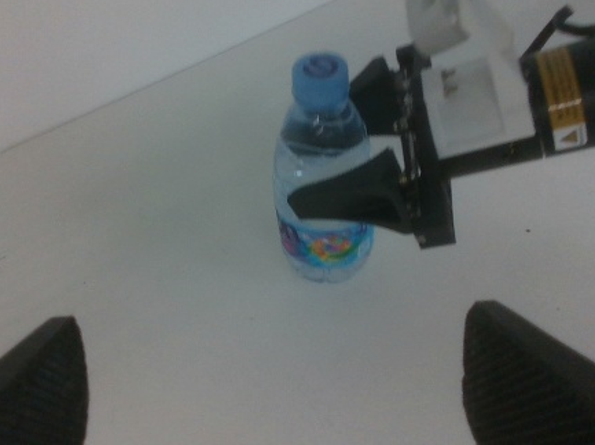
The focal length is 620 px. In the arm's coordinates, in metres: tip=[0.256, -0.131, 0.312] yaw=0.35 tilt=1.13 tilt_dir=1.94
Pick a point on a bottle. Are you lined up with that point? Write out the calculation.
Bottle: pixel (322, 169)
Going straight down, the gripper lands: below the image
Error right in the image ≈ 0.029 m
Error up in the image ≈ 0.207 m
Image right, in the arm's axes = (cos(yaw), sin(yaw)) = (cos(0.35), sin(0.35)) = (0.939, 0.343)
Image up, in the arm's axes = (-sin(yaw), cos(yaw)) = (-0.343, 0.939)
Move = error right * image right + error up * image up = 0.029 * (0.939, 0.343) + 0.207 * (-0.343, 0.939) = (-0.044, 0.204) m
Target = tip + move = (0.256, -0.131) + (-0.044, 0.204) = (0.212, 0.073) m
Distance to move = sqrt((-0.044)^2 + 0.204^2) = 0.209 m
Lined up (within 0.02 m)? 0.209 >= 0.02, so no
